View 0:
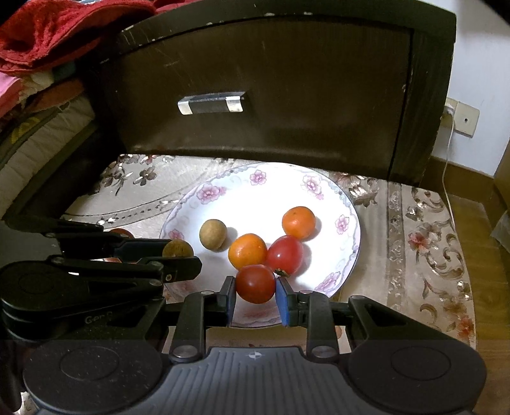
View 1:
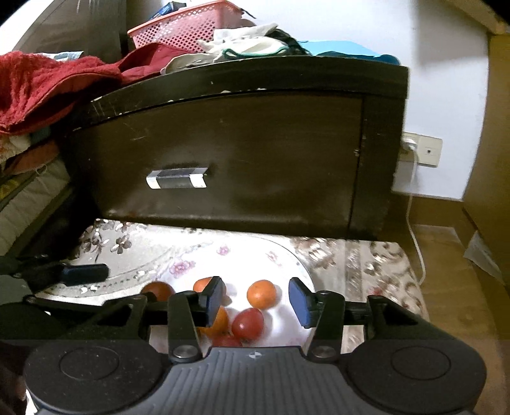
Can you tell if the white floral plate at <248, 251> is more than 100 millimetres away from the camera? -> Yes.
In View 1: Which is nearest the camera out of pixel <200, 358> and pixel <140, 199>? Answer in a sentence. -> Pixel <200, 358> is nearer the lens.
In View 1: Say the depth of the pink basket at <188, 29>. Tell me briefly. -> Maybe 336 millimetres.
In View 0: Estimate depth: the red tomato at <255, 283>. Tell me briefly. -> Roughly 130 millimetres from the viewpoint.
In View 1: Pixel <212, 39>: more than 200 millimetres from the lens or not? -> Yes.
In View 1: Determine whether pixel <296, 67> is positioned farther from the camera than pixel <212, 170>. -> No.
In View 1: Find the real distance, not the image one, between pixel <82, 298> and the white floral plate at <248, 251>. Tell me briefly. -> ~260 millimetres
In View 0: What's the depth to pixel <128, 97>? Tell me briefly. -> Around 292 millimetres.
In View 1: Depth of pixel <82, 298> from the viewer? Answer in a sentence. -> The depth is 264 millimetres.
